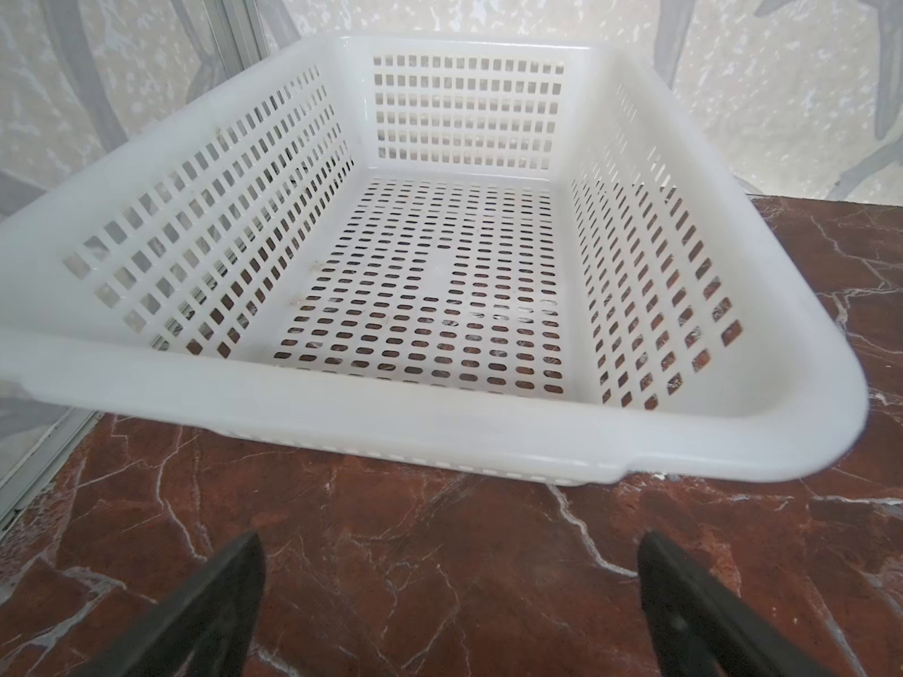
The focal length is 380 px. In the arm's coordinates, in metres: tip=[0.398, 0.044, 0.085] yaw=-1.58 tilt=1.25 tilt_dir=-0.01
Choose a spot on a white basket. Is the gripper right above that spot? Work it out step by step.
White basket: at (473, 217)
Spot straight below the gripper: (448, 625)
Error right in the image: about 0.024 m
Error up in the image: about 0.264 m
Image right, in the arm's axes = (cos(yaw), sin(yaw)) = (cos(-1.58), sin(-1.58)) = (-0.009, -1.000)
Image up, in the arm's axes = (-sin(yaw), cos(yaw)) = (1.000, -0.009)
Move = error right * image right + error up * image up = 0.024 * (-0.009, -1.000) + 0.264 * (1.000, -0.009) = (0.264, -0.026) m
Target = tip + move = (0.398, 0.044) + (0.264, -0.026) = (0.662, 0.018) m
Distance to move = sqrt(0.264^2 + (-0.026)^2) = 0.265 m
Lined up (within 0.02 m)? 0.265 >= 0.02, so no
